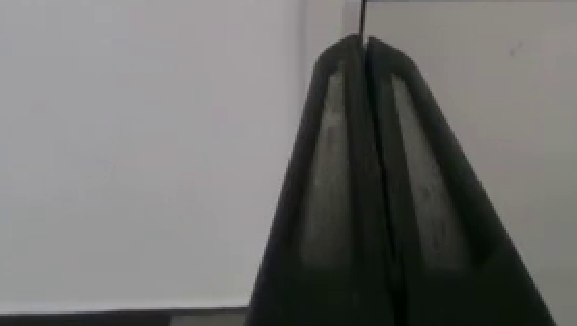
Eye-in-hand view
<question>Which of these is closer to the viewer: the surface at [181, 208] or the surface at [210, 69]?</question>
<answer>the surface at [210, 69]</answer>
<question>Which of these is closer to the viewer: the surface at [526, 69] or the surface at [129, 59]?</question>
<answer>the surface at [526, 69]</answer>
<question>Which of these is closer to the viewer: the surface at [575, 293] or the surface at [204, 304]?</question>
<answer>the surface at [575, 293]</answer>
